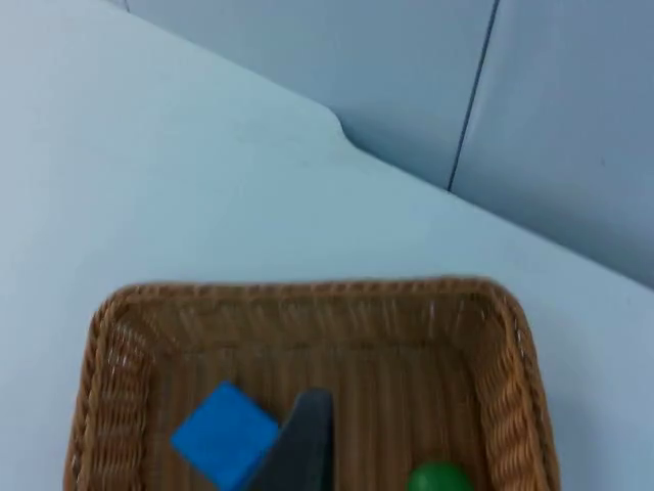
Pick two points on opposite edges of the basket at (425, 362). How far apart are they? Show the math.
Physical size ≈ 29.4 cm
Edges: (81, 384), (541, 384)
Apparent size = 541 - 81 = 460 px
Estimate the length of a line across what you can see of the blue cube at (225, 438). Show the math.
Physical size ≈ 5.0 cm
Edges: (198, 469), (256, 405)
Apparent size = sqrt((256 - 198)^2 + (469 - 405)^2) = 86 px
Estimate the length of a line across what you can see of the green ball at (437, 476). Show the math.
Physical size ≈ 3.5 cm
Edges: (410, 476), (466, 476)
Apparent size = 466 - 410 = 56 px
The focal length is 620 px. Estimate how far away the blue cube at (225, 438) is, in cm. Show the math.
Distance from the camera = focal length * physical size / apparent size = 620 * 5.0 / 86 = 36.0 cm
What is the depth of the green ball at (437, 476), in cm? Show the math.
Distance from the camera = focal length * physical size / apparent size = 620 * 3.5 / 56 = 38.8 cm
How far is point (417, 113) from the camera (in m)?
0.551
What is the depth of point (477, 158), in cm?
55.4
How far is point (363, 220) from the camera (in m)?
0.540
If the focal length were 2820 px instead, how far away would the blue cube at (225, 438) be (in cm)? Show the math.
Distance from the camera = focal length * physical size / apparent size = 2820 * 5.0 / 86 = 164.0 cm
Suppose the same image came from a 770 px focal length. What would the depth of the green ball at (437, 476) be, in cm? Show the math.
Distance from the camera = focal length * physical size / apparent size = 770 * 3.5 / 56 = 48.1 cm
